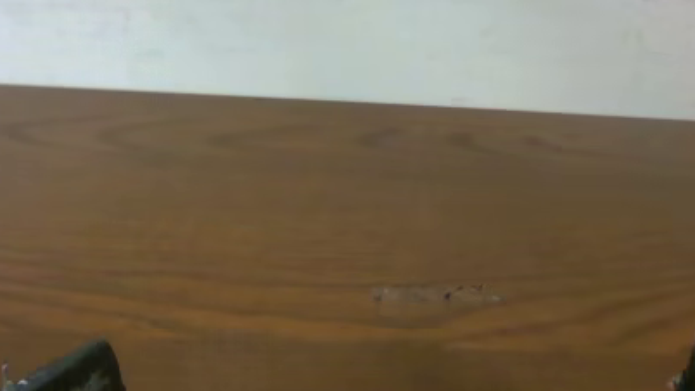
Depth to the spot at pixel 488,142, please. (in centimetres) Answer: about 53.3 cm
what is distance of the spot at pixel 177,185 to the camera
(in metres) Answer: about 0.460 m
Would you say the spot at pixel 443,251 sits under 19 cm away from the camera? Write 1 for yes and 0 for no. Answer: 0
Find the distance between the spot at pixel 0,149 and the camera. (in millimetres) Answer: about 505 mm
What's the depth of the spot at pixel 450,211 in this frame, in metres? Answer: about 0.433 m
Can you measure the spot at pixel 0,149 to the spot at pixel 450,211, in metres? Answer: about 0.389 m
